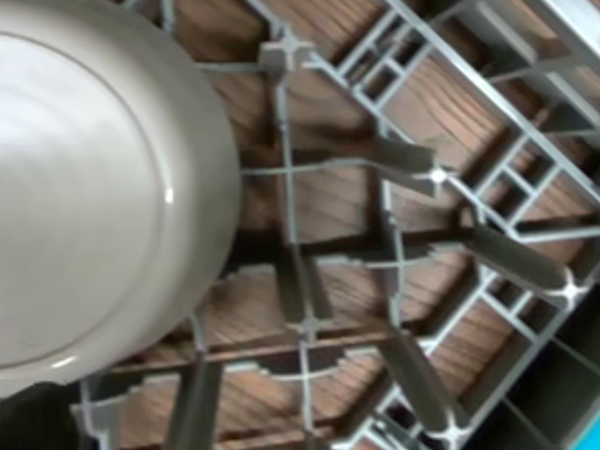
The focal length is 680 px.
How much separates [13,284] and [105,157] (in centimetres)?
3.7

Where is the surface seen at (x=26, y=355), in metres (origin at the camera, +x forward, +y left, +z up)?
(0.178, 0.065, -0.031)

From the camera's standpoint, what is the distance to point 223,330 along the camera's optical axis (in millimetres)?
270

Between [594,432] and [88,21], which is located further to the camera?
[594,432]

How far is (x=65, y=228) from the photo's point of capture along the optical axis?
17.4cm

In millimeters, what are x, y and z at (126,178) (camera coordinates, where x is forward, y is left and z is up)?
(173, 42, 12)

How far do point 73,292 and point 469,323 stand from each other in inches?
6.50

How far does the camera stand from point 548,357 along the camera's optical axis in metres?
0.27

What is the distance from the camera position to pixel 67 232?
0.570 ft

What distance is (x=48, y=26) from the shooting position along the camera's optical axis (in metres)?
0.17

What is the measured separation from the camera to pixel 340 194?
269mm

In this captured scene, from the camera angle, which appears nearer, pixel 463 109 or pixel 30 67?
pixel 30 67

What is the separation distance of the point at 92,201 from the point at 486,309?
0.562 feet

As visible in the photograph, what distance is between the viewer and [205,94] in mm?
199

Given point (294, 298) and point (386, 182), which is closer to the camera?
point (294, 298)

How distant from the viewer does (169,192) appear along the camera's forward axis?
175 millimetres

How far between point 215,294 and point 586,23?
16.5 centimetres

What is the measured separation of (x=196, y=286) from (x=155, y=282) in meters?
0.02

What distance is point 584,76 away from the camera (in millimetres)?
194

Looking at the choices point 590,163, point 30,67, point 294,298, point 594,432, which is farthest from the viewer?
point 590,163

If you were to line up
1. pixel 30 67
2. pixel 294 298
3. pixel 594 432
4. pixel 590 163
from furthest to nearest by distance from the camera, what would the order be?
pixel 590 163 → pixel 594 432 → pixel 294 298 → pixel 30 67

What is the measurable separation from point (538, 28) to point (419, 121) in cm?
8.6

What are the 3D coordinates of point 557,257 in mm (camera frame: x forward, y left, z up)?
(280, -111, -14)
